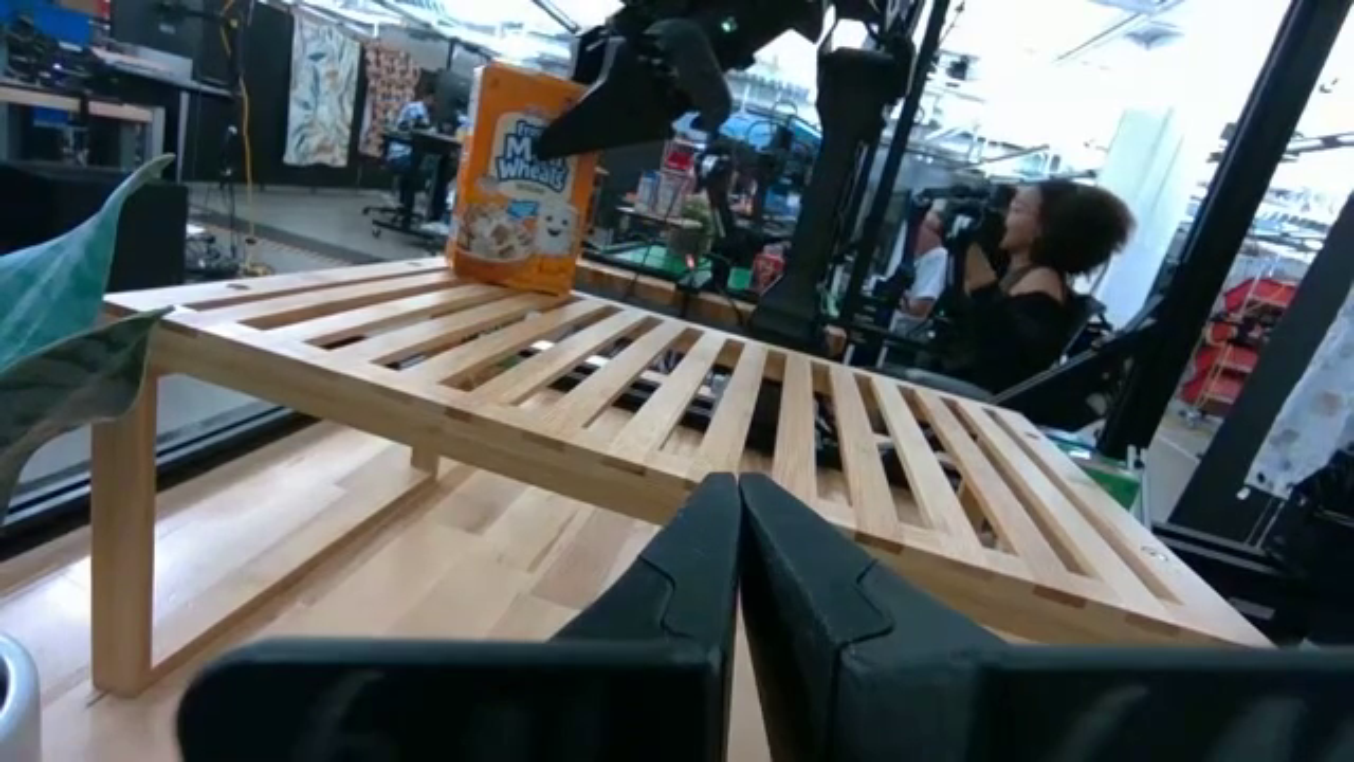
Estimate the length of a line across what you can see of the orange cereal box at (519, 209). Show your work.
Actual size ≈ 11.5 cm
Edge pixels: (506, 284), (544, 74)
Size in pixels = √((544 - 506)² + (284 - 74)²) = 213 px
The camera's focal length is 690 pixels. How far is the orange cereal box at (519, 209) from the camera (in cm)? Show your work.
Depth = focal length × actual size / size in pixels = 690 × 11.5 / 213 = 37.3 cm
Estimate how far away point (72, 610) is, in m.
0.317
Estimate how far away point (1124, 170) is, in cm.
405.0
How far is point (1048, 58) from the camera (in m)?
4.246
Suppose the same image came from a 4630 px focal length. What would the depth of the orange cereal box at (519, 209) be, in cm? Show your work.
Depth = focal length × actual size / size in pixels = 4630 × 11.5 / 213 = 250.0 cm
